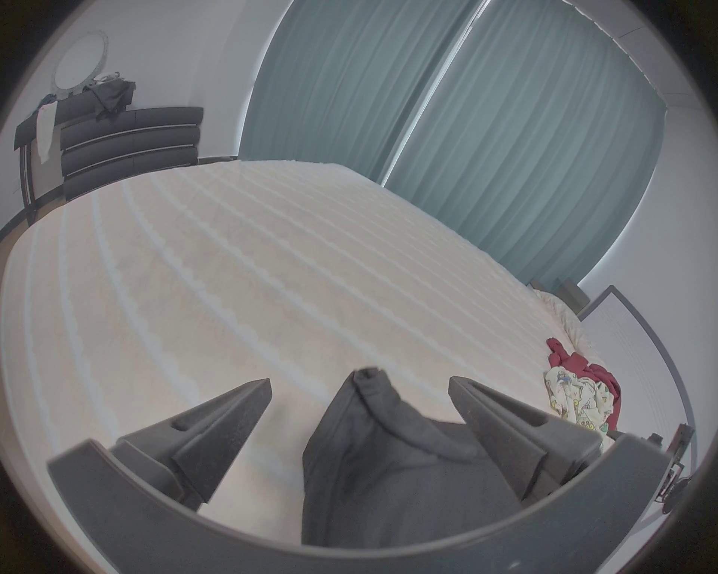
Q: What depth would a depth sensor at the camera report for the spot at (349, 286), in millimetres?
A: 296
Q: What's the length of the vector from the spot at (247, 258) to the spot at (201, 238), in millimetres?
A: 85
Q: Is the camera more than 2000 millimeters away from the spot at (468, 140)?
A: Nope.
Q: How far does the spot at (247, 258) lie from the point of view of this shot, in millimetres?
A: 251
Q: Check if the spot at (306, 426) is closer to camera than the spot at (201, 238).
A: Yep.
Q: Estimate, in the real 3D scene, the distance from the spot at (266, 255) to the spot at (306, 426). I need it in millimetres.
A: 232
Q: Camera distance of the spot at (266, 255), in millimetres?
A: 271
